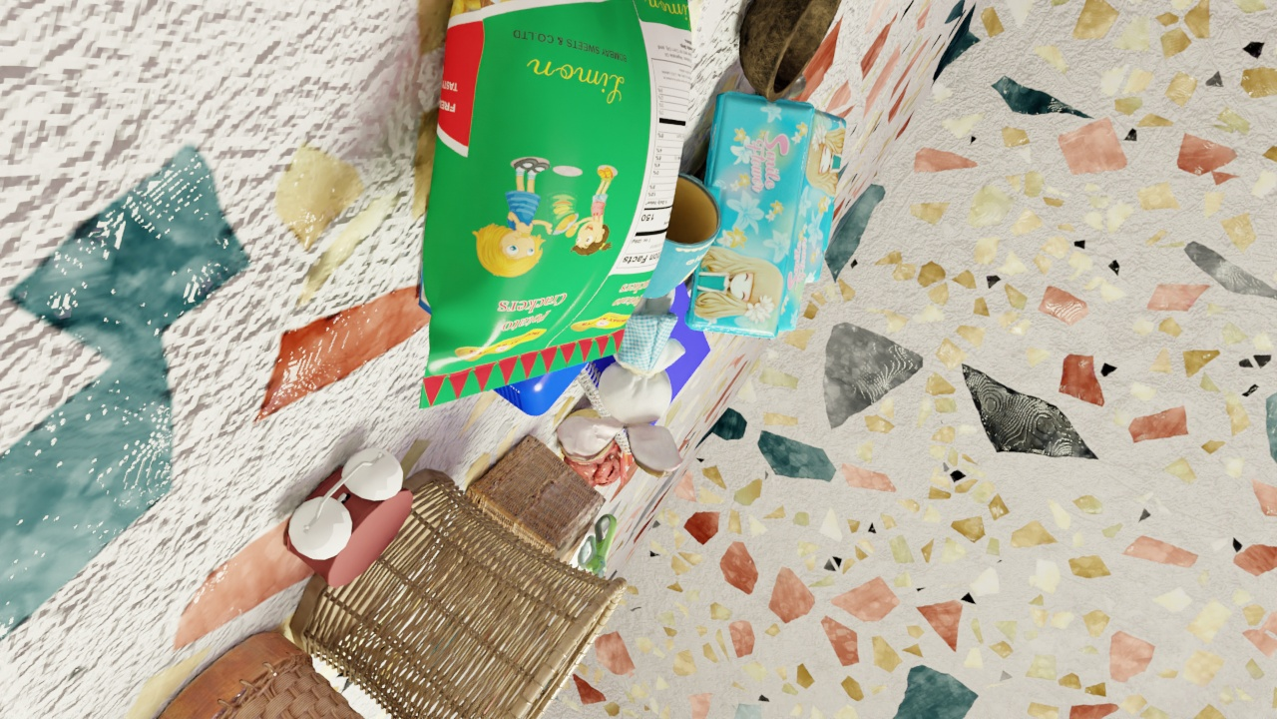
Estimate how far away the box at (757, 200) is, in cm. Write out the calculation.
Endpoints: (782, 100), (751, 336)
Physical span ~ 23.5 cm
Apparent span = sqrt((782 - 751)**2 + (336 - 100)**2) = 238 px
Focal length ~ 920 px
Depth = focal length * physical span / apparent span = 920 * 23.5 / 238 = 90.8 cm
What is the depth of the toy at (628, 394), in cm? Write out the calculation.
Endpoints: (655, 297), (655, 474)
Physical span ~ 18.3 cm
Apparent span = 474 - 297 = 177 px
Depth = focal length * physical span / apparent span = 920 * 18.3 / 177 = 95.1 cm
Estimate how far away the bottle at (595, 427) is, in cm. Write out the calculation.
Endpoints: (562, 454), (631, 454)
Physical span ~ 8.6 cm
Apparent span = 631 - 562 = 69 px
Depth = focal length * physical span / apparent span = 920 * 8.6 / 69 = 114.7 cm
